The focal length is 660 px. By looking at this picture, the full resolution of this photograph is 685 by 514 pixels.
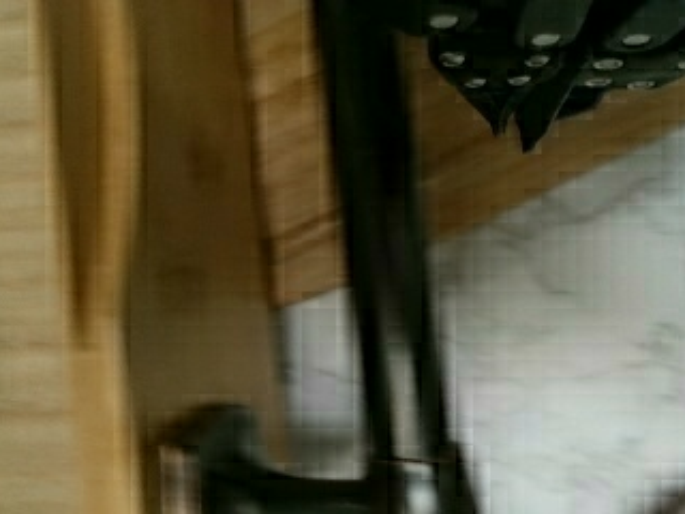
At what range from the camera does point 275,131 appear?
0.765 feet

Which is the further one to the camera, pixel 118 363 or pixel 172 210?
pixel 172 210

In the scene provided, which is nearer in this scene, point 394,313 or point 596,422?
point 394,313

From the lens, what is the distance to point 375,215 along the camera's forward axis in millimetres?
152

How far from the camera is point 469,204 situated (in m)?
0.225

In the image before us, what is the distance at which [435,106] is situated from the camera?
0.223 m

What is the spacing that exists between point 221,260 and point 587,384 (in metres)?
0.131

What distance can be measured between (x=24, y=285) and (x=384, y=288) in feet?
0.478

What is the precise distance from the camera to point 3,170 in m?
0.240

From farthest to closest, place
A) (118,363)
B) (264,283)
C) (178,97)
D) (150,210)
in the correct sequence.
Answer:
(264,283), (178,97), (150,210), (118,363)

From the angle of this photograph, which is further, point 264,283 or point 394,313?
point 264,283

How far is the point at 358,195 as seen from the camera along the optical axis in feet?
0.502

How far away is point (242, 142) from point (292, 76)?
0.110 ft

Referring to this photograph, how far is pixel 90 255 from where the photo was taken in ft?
0.457

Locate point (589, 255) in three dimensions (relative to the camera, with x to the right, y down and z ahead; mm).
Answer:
(86, 0, 225)

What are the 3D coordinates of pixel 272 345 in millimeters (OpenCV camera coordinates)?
(-23, 29, 219)

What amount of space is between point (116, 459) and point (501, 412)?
0.464 ft

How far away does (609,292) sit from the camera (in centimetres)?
22.3

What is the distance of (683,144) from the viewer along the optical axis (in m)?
0.220

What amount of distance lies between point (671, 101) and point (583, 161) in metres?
0.035

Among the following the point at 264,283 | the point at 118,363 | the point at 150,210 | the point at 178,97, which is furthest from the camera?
the point at 264,283

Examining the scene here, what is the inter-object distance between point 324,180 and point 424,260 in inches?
3.31

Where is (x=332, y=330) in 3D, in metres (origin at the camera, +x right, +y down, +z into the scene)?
(-0.003, 0.027, 0.244)
